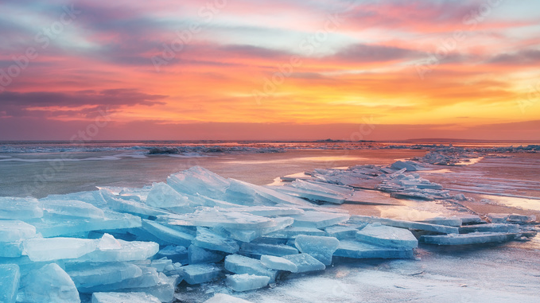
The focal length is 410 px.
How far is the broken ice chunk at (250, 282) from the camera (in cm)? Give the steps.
Opposite edges: (226, 283), (270, 278)
Physical size ≈ 31.7 cm
Size in pixels = √((270 − 226)² + (283 − 278)²) = 44 px
Depth = focal length × physical size ÷ size in pixels = 410 × 31.7 ÷ 44 = 295.4 cm
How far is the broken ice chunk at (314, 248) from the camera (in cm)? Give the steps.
Opposite edges: (294, 244), (339, 244)
Physical size ≈ 38.2 cm
Size in pixels = 339 − 294 = 45 px
Depth = focal length × physical size ÷ size in pixels = 410 × 38.2 ÷ 45 = 348.0 cm
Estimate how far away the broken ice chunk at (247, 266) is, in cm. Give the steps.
Opposite edges: (224, 260), (276, 274)
Physical size ≈ 41.2 cm
Size in pixels = √((276 − 224)² + (274 − 260)²) = 54 px
Depth = focal length × physical size ÷ size in pixels = 410 × 41.2 ÷ 54 = 312.8 cm
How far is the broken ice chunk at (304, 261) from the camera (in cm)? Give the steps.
Opposite edges: (283, 255), (325, 268)
Physical size ≈ 35.2 cm
Size in pixels = √((325 − 283)² + (268 − 255)²) = 44 px
Depth = focal length × physical size ÷ size in pixels = 410 × 35.2 ÷ 44 = 328.0 cm
